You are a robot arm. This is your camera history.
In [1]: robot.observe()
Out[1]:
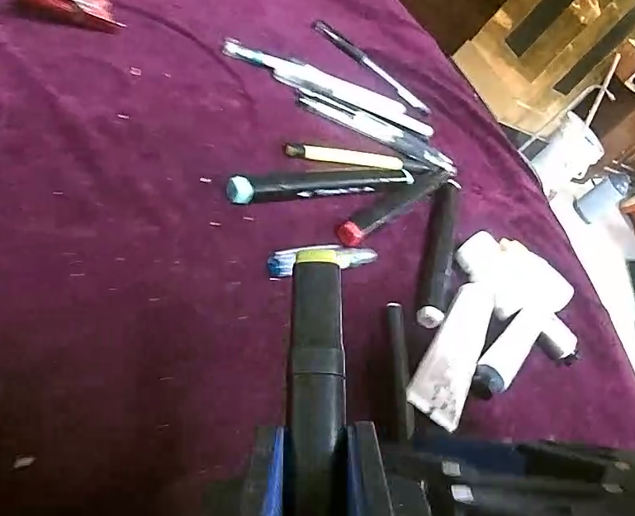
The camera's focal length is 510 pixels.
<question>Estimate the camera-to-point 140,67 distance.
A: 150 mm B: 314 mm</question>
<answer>B: 314 mm</answer>
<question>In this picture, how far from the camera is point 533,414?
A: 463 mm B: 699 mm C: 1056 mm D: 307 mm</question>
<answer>D: 307 mm</answer>
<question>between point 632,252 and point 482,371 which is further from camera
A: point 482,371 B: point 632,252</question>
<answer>B: point 632,252</answer>
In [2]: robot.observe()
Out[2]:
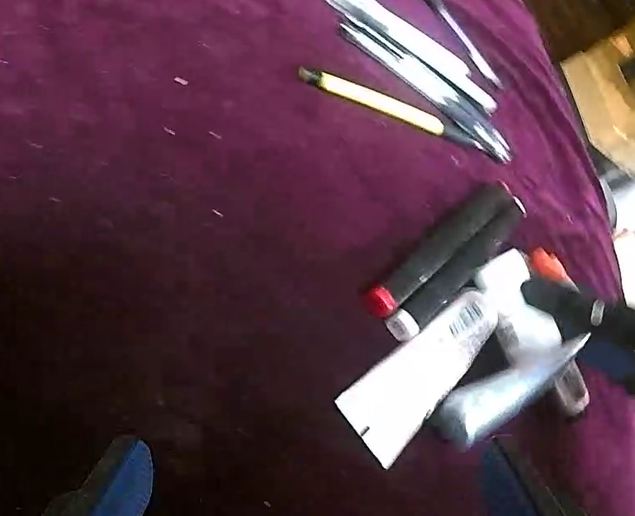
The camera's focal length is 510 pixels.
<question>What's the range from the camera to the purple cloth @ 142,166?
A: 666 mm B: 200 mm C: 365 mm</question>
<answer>B: 200 mm</answer>
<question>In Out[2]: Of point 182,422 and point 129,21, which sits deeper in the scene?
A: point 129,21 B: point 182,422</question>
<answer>A: point 129,21</answer>
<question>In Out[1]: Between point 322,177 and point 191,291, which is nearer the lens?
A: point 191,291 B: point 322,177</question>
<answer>A: point 191,291</answer>
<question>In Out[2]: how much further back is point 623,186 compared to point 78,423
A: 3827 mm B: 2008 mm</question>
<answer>B: 2008 mm</answer>
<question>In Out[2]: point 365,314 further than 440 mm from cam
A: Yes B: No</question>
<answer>B: No</answer>
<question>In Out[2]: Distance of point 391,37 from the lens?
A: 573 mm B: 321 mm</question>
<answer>B: 321 mm</answer>
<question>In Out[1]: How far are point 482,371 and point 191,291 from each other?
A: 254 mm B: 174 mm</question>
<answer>B: 174 mm</answer>
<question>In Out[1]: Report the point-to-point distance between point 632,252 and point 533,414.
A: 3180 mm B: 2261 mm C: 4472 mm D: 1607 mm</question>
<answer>A: 3180 mm</answer>
